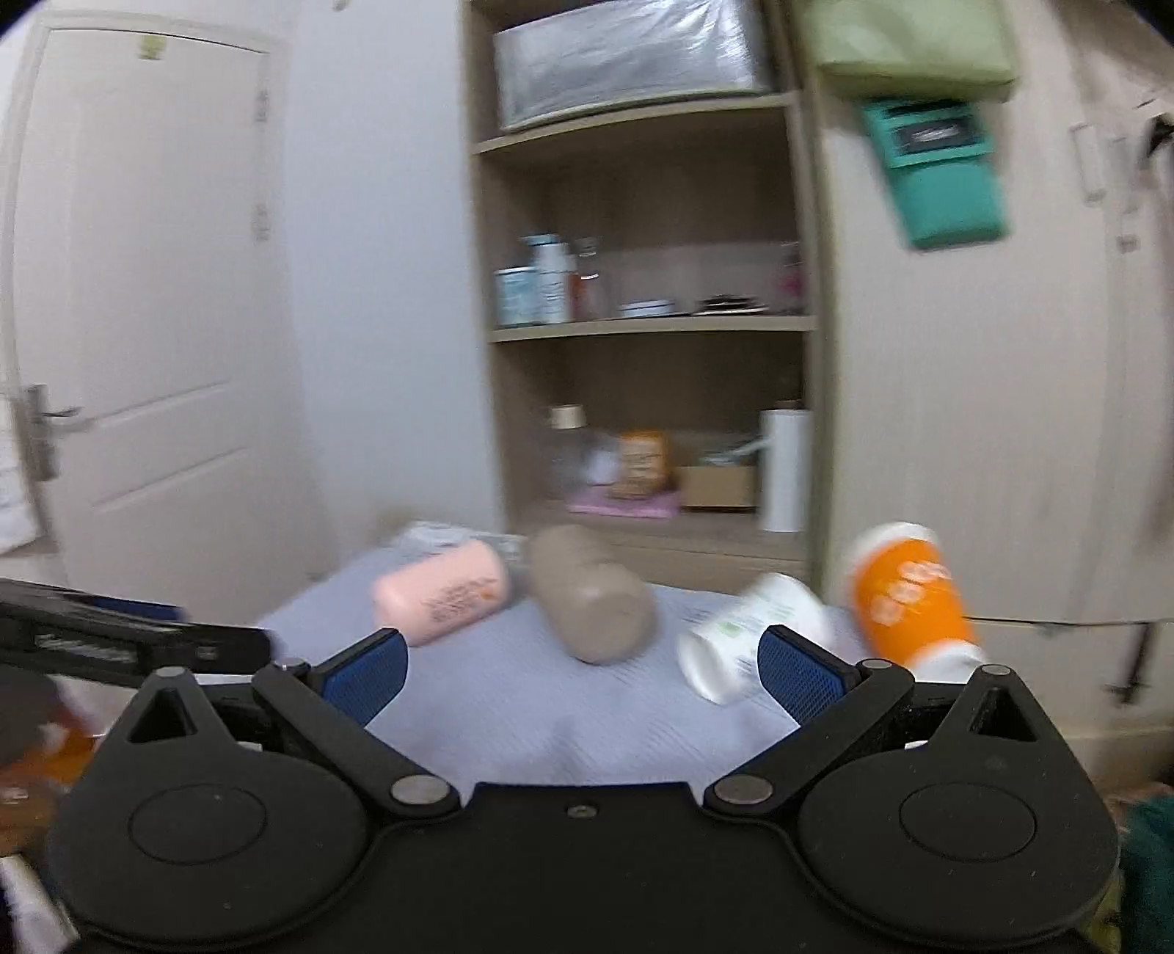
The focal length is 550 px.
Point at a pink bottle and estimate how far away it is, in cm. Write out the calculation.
Position in the image: (442, 594)
Edge pixels: (426, 559), (455, 628)
Size in the image = √((455 - 426)² + (628 - 559)²) = 75 px
Real size ≈ 6.1 cm
Depth = focal length × real size / size in the image = 550 × 6.1 / 75 = 44.7 cm
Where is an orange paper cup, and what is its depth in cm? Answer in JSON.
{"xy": [899, 584], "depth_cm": 32.6}
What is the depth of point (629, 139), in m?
0.677
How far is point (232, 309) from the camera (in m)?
1.150
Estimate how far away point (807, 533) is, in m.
0.732
